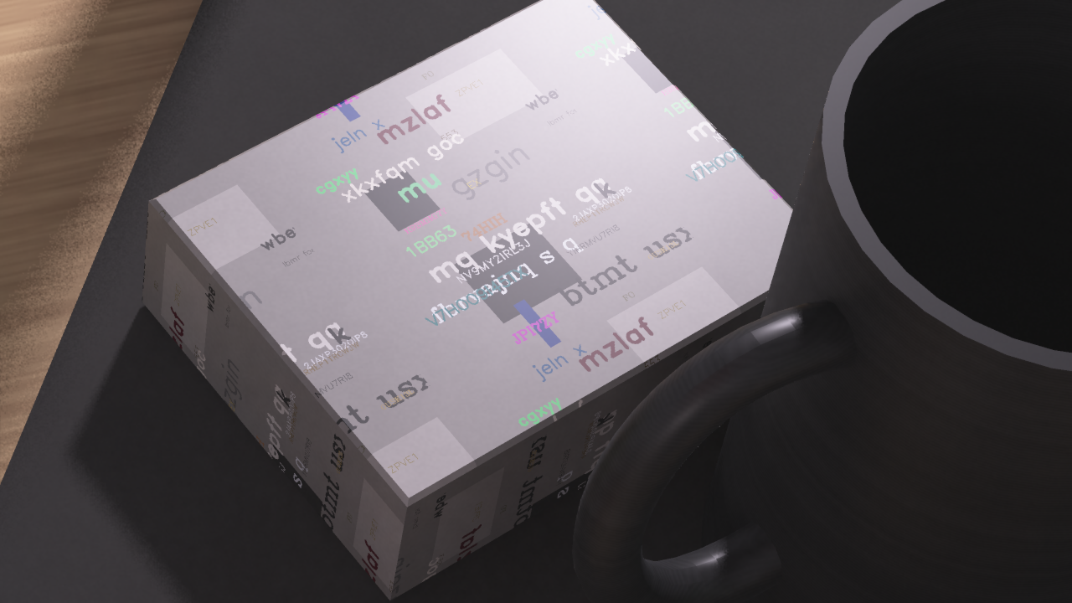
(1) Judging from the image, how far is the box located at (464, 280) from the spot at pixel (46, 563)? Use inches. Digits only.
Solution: 3.1
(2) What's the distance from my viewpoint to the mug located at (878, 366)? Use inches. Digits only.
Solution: 19.6
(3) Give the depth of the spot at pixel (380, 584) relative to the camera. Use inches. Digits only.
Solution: 22.3
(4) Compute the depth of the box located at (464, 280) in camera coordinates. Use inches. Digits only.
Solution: 22.4
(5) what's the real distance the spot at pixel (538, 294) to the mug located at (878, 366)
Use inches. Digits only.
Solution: 3.4
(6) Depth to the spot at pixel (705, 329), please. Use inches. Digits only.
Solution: 22.4
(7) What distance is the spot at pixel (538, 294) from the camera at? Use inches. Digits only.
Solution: 22.4
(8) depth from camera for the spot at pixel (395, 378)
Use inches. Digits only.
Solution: 21.9
